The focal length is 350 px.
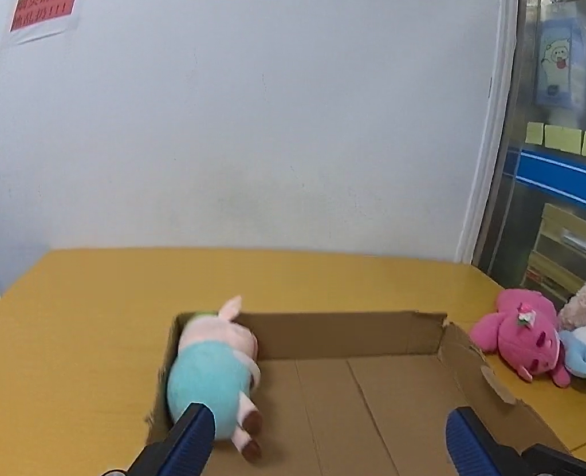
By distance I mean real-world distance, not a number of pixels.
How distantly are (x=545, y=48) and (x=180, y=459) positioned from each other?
4.349 ft

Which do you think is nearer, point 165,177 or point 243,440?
point 243,440

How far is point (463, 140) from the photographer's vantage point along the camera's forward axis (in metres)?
0.98

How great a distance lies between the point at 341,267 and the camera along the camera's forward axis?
915 millimetres

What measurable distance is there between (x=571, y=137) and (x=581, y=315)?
0.54 m

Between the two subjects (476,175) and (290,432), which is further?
(476,175)

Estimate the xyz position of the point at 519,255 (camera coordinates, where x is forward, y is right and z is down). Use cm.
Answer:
(97.4, 72.6, 2.6)

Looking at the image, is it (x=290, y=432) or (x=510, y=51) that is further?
(x=510, y=51)

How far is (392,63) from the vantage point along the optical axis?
0.88 metres

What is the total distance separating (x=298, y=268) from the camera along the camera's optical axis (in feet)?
2.86

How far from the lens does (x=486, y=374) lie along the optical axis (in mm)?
398

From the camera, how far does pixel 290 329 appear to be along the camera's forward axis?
19.60 inches

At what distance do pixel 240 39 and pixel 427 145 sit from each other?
1.974ft

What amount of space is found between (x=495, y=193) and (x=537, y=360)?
706 millimetres

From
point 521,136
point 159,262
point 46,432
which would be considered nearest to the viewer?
point 46,432

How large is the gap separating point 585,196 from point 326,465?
0.93 metres

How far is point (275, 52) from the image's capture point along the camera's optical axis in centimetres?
83.1

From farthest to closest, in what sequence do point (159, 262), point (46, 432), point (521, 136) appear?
point (521, 136), point (159, 262), point (46, 432)

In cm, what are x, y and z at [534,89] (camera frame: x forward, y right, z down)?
(89.5, 76.1, -54.4)

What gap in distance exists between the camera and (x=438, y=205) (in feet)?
3.41

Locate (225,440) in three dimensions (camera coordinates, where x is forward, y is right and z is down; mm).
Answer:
(344, -81, 223)

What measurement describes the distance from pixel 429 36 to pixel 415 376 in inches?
36.50

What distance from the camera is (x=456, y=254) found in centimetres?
110.7
